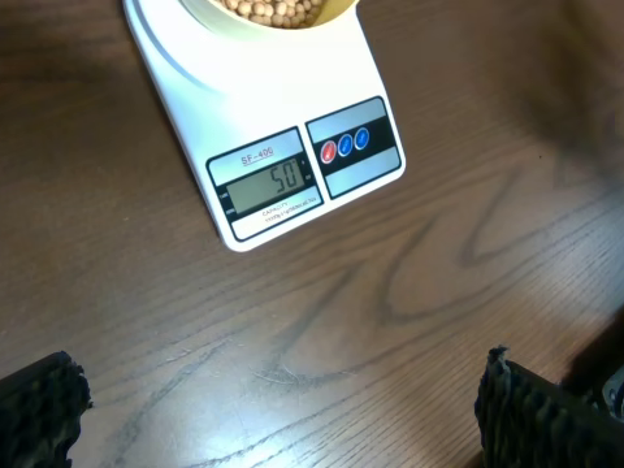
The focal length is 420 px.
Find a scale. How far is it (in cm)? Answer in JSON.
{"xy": [277, 103], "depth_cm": 27.1}
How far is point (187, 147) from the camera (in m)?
0.25
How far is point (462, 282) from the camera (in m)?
0.35
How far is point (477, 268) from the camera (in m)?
0.36
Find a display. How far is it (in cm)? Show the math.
Position in the image: (274, 181)
Endpoints: (232, 200), (299, 171)
Apparent size = sqrt((299 - 232)^2 + (200 - 171)^2) = 73 px
Actual size: about 4.9 cm
Depth = focal length * actual size / apparent size = 420 * 4.9 / 73 = 28.2 cm
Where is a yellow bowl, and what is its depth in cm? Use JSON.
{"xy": [222, 21], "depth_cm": 21.0}
